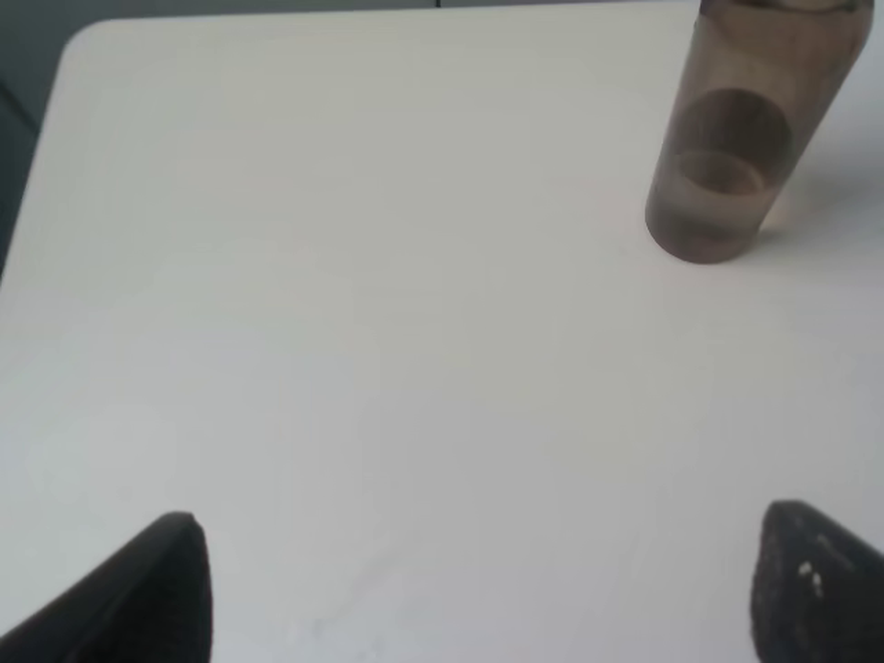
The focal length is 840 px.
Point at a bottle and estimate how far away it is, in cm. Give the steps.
Position in the image: (768, 62)
Edge pixels: (675, 102), (810, 139)
Size in the image = √((810 - 675)² + (139 - 102)²) = 140 px
Actual size ≈ 6.2 cm
Distance = focal length × actual size / size in the image = 840 × 6.2 / 140 = 37.2 cm
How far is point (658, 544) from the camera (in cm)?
40.5
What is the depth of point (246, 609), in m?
0.40
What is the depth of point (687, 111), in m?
0.39
